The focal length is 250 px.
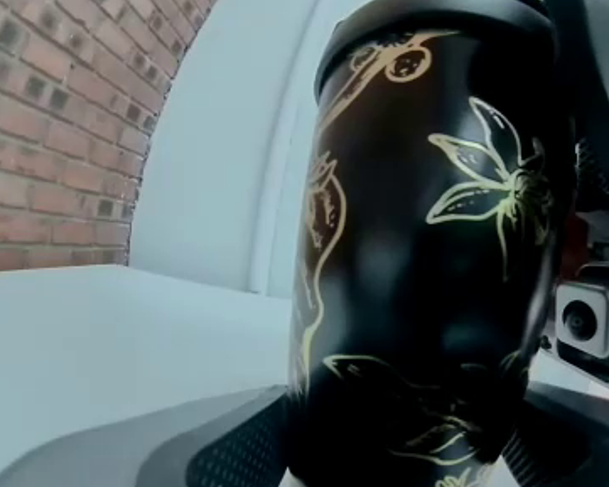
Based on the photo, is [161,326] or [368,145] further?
[161,326]

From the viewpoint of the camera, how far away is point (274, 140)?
606mm

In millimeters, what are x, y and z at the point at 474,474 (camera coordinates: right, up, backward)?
(55, -85, -56)

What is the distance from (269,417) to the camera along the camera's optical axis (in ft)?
0.299

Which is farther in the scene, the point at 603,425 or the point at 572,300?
the point at 572,300

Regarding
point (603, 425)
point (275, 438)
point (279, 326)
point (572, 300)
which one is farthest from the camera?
point (279, 326)

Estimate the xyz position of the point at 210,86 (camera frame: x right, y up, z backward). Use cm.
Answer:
(-27.9, 42.4, -67.0)

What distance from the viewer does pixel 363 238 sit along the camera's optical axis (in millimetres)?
69

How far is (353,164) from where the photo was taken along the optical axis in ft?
0.237

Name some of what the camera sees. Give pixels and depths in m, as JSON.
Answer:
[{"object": "bottle", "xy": [420, 226], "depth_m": 0.060}]

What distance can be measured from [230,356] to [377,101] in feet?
1.859

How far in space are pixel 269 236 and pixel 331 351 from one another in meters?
0.533

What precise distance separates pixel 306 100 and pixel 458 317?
664 mm

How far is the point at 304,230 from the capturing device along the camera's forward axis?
0.089m

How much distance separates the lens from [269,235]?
597 millimetres

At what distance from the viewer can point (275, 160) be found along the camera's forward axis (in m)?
0.600

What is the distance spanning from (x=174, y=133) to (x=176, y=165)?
95 mm

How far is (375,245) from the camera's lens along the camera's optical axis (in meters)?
0.066
